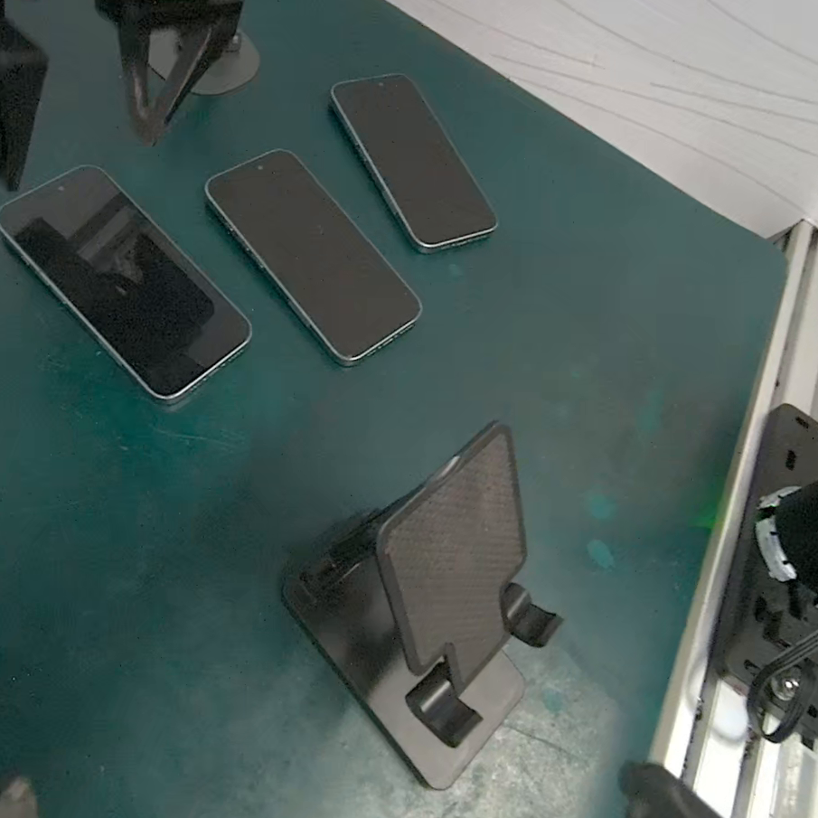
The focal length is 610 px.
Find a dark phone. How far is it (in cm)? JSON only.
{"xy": [294, 229], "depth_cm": 38.1}
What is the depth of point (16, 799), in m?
0.09
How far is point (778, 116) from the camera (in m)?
0.48
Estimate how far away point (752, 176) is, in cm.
51.4
